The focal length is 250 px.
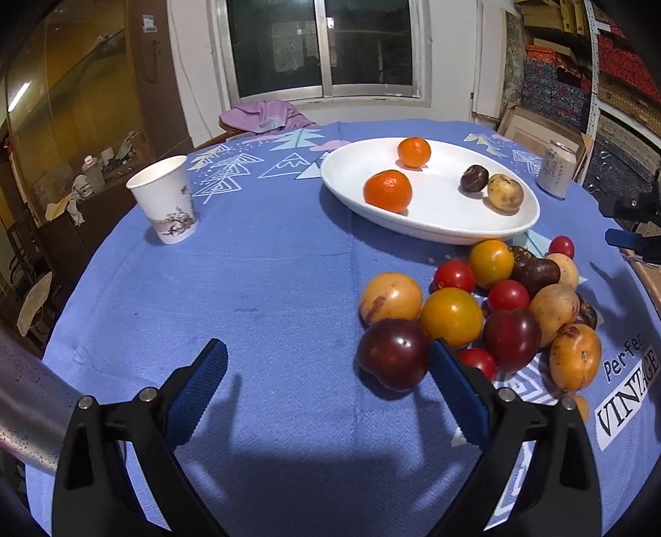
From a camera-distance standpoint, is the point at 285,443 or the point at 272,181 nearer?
the point at 285,443

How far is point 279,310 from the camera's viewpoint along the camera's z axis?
0.174 m

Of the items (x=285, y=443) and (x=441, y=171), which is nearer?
(x=285, y=443)

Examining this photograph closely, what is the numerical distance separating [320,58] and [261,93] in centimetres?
39.6

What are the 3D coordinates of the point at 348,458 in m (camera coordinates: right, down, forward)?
(0.011, 0.094, 0.103)

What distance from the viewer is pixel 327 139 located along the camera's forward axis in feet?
1.453

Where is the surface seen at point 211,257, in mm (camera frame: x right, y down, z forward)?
(-110, -14, 224)

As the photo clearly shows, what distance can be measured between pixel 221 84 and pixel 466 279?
150.2cm

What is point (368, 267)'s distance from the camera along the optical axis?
19.8 centimetres

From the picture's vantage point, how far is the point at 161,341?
15.6 cm

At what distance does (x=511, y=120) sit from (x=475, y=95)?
0.859 ft

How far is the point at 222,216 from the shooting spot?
0.908 ft

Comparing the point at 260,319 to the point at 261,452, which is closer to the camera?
the point at 261,452

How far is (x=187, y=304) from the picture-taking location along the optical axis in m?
0.182

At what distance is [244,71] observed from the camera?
1061 mm

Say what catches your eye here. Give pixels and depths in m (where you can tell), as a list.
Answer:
- blue patterned cloth (269, 289): 0.189 m
- dark red plum (393, 353): 0.113 m
- oval white plate (438, 223)
- white paper cup (165, 198): 0.211 m

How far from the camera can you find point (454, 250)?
0.205 meters

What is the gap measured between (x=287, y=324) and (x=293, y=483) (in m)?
0.101
